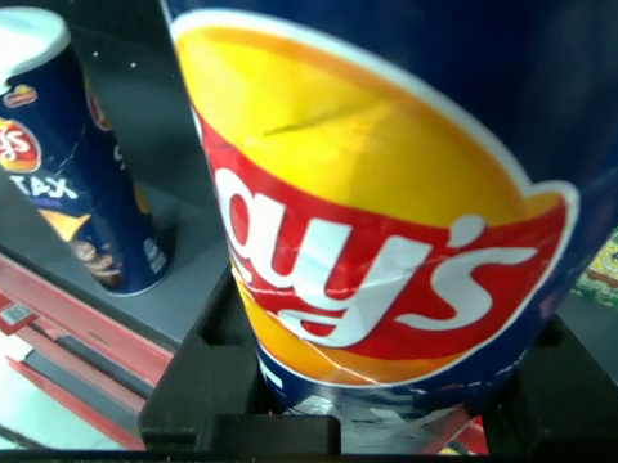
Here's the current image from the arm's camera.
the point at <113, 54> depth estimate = 62 cm
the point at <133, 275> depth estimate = 36 cm
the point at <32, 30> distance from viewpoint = 24 cm
